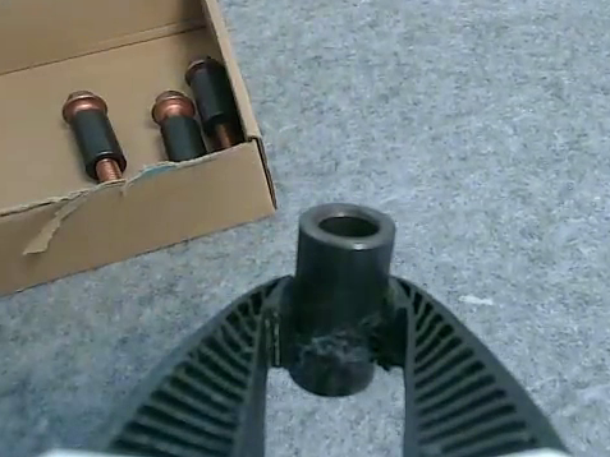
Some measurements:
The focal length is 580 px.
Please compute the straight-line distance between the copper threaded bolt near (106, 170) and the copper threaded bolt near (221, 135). 5 cm
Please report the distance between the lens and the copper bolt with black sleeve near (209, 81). 29 cm
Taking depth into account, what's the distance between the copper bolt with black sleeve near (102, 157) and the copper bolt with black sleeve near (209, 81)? 6 cm
